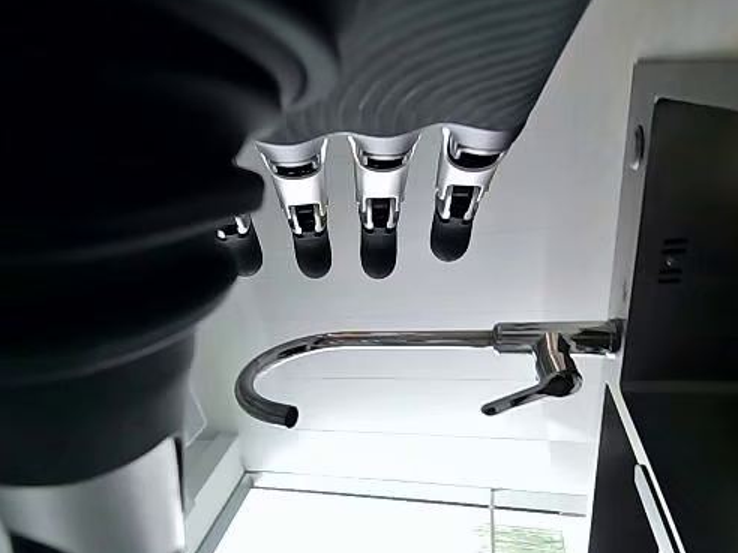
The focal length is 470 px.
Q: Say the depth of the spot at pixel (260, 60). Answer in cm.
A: 6.1 cm.
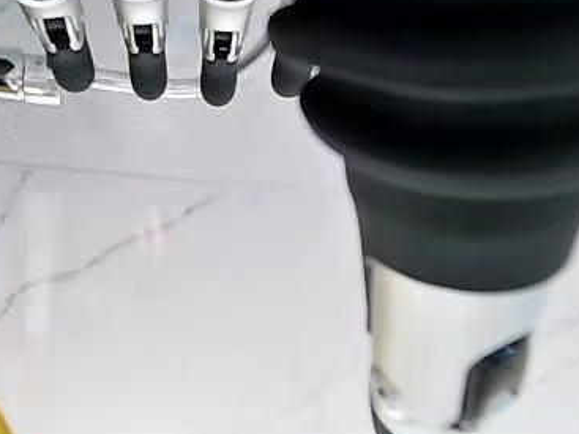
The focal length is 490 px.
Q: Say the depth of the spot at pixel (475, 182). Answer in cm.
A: 6.2 cm.
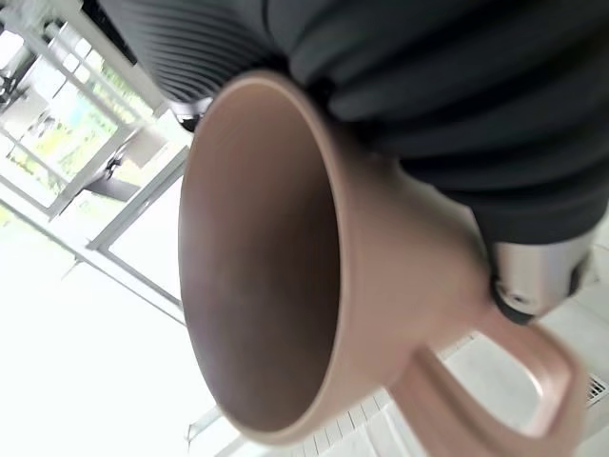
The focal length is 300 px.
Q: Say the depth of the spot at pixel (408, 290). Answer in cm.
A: 6.9 cm.
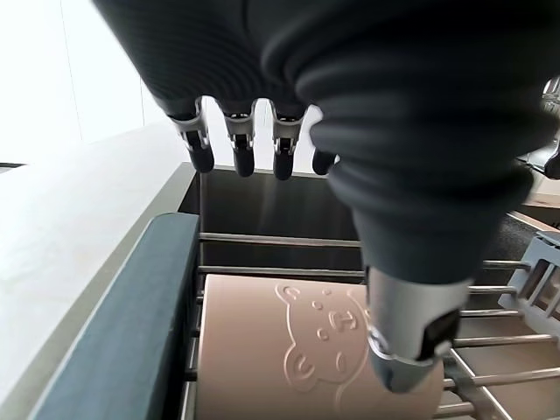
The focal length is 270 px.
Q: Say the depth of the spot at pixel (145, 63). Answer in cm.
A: 7.6 cm.
